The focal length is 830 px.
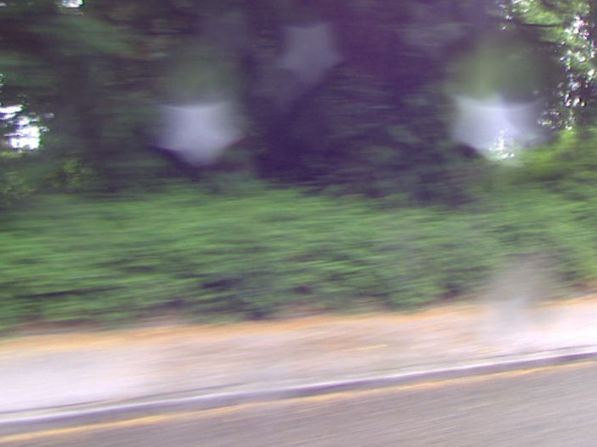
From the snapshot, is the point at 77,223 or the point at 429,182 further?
the point at 429,182

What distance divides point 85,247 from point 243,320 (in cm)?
159

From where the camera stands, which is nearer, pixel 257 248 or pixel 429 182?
pixel 257 248

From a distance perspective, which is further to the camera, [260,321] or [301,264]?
[301,264]

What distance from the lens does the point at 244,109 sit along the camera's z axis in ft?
35.4

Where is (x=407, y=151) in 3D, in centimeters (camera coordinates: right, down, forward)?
(135, -85, 1014)

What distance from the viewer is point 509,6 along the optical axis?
1236 centimetres

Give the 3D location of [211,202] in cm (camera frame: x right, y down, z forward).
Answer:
(-92, -22, 904)

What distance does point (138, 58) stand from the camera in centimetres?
1332

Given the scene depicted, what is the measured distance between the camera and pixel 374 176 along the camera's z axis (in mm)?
9814

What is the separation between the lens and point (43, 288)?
7788mm

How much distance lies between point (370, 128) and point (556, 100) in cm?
289

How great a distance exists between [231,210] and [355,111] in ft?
7.21

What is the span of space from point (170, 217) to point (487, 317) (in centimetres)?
336

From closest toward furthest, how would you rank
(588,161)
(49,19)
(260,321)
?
(49,19) < (260,321) < (588,161)

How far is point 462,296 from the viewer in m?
9.32

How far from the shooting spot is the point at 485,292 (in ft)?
31.6

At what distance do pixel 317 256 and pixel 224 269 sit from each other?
1.12 metres

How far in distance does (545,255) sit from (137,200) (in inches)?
198

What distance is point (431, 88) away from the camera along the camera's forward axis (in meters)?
9.86

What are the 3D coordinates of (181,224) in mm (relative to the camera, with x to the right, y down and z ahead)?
(-1131, 5, 8293)

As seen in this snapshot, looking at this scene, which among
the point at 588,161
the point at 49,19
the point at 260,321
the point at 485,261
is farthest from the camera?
the point at 588,161

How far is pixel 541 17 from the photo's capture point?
12.3m
